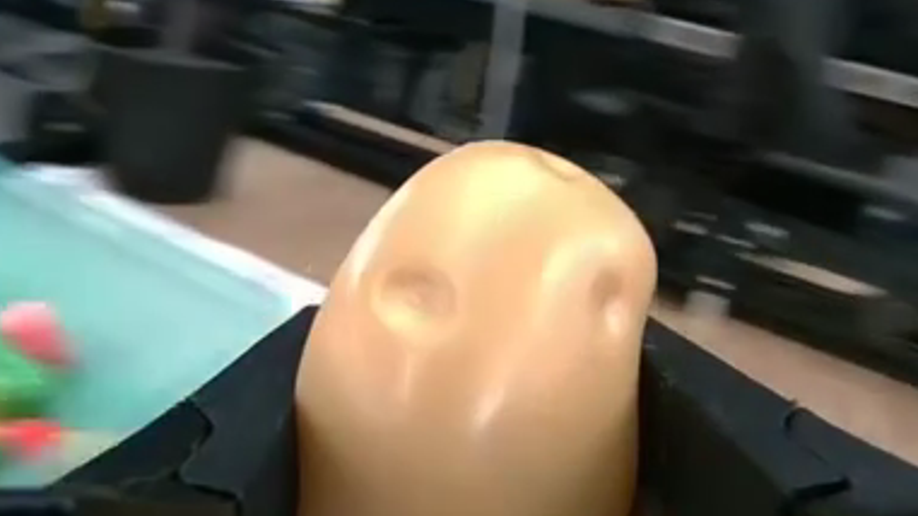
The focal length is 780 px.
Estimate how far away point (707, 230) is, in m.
0.54
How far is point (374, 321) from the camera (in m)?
0.08
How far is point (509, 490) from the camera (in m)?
0.08
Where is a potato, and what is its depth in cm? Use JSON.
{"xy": [475, 384], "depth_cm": 7.8}
